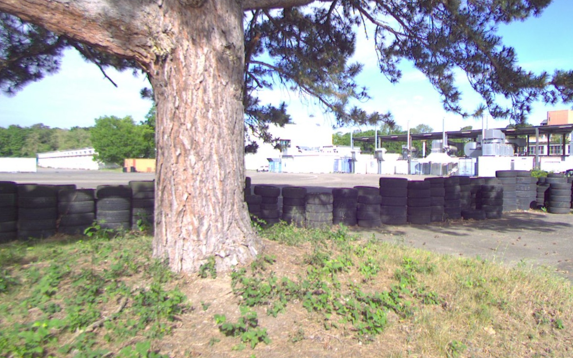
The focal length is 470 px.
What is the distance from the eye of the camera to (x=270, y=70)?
7.78 meters

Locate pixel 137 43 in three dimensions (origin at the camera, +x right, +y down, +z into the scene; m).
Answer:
(-1.39, -1.24, 4.67)

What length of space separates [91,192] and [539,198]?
1393 centimetres

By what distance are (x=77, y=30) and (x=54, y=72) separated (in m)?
5.48

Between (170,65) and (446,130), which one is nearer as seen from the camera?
(170,65)

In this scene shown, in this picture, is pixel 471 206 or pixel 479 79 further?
pixel 471 206

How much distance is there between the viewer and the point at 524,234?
969 centimetres

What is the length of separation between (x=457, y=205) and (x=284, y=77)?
7.52 metres

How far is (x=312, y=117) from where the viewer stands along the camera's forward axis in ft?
25.9

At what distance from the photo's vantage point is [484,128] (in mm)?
67709

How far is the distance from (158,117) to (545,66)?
7.31 m

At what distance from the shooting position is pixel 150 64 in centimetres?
475

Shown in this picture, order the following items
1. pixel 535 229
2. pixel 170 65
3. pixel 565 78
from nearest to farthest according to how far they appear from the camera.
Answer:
pixel 170 65, pixel 565 78, pixel 535 229

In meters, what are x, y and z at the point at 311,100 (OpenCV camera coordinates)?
(0.41, -1.22, 7.66)

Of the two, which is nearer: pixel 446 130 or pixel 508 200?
pixel 508 200

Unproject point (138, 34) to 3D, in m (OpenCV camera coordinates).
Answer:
(-1.38, -1.32, 4.65)

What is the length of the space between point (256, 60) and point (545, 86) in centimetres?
554

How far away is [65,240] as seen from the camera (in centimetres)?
828

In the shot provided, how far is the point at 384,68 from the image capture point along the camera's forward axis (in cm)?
1187

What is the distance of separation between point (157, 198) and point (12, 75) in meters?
6.11

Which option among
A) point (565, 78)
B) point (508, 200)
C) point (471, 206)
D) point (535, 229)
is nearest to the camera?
point (565, 78)

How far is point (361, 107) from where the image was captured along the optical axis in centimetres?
849

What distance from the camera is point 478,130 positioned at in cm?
7227
